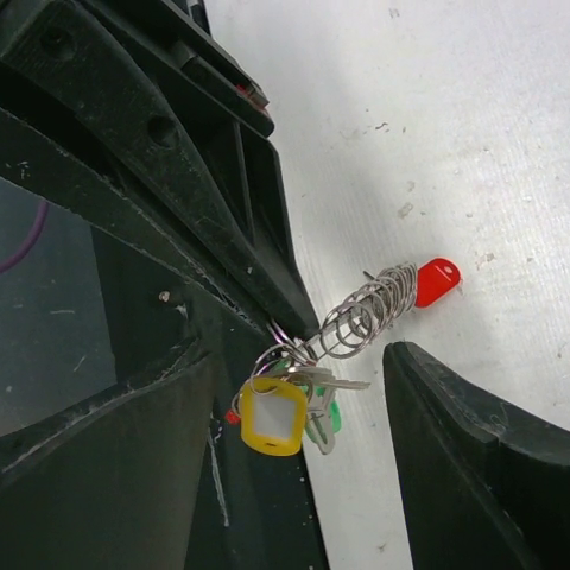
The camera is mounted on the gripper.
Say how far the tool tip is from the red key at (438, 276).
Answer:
19.7 cm
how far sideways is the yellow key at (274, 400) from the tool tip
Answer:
0.8 cm left
